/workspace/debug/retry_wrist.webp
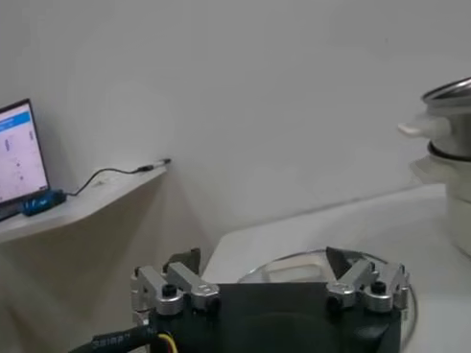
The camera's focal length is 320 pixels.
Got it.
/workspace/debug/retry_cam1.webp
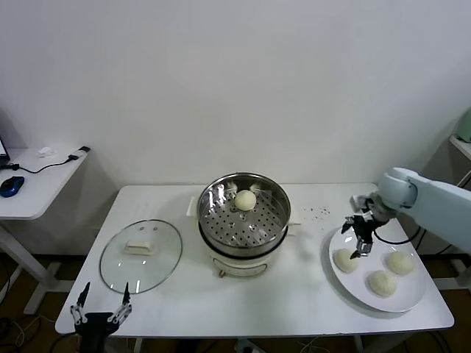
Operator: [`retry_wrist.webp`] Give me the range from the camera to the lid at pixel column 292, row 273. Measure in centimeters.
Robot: Roughly 43 cm.
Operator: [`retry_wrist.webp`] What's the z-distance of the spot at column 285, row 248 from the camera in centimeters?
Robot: Roughly 61 cm.
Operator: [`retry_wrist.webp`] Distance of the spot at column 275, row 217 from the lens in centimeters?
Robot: Roughly 77 cm.
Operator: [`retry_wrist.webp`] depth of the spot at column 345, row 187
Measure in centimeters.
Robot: Roughly 73 cm.
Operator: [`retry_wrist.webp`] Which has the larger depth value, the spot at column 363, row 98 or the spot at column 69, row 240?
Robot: The spot at column 69, row 240.
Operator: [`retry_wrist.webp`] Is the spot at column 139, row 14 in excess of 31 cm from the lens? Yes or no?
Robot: Yes.
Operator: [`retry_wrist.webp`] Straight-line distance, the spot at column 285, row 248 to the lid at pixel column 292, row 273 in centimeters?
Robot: Roughly 18 cm.
